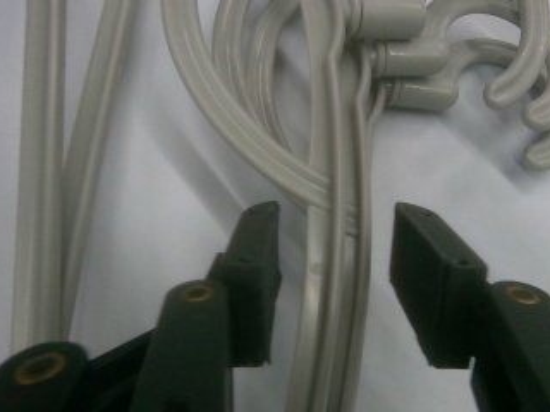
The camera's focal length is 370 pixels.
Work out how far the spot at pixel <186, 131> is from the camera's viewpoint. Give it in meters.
0.142 m

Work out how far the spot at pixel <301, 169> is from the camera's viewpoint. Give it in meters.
0.102 m

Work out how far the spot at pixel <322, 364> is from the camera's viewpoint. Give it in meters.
0.098 m

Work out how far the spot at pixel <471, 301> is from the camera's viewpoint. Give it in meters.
0.069 m

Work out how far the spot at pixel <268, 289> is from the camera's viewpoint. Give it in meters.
0.080 m

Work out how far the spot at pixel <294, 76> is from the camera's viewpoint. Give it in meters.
0.149 m

